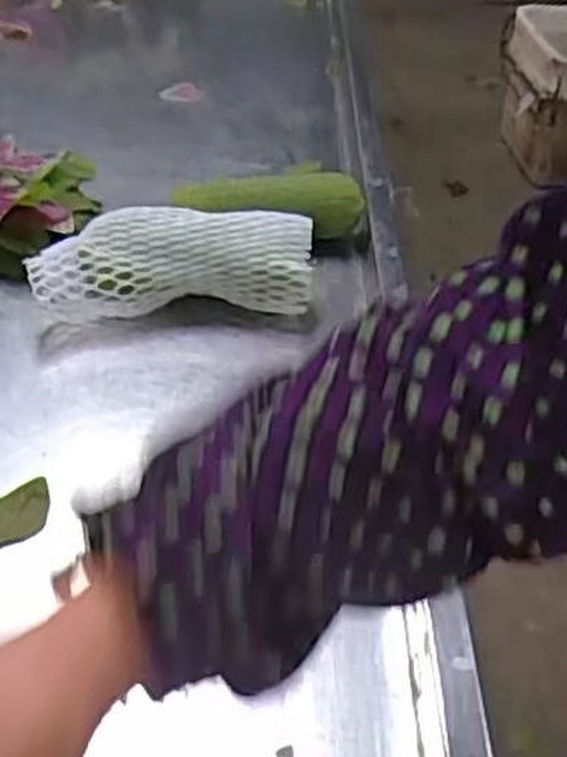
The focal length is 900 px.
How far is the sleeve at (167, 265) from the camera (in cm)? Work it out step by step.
Edges: (25, 268), (310, 257)
Actual size ≈ 22.8 cm
Size in pixels = √((310 − 25)² + (268 − 257)²) = 285 px
Depth = focal length × actual size / size in pixels = 900 × 22.8 / 285 = 72.0 cm
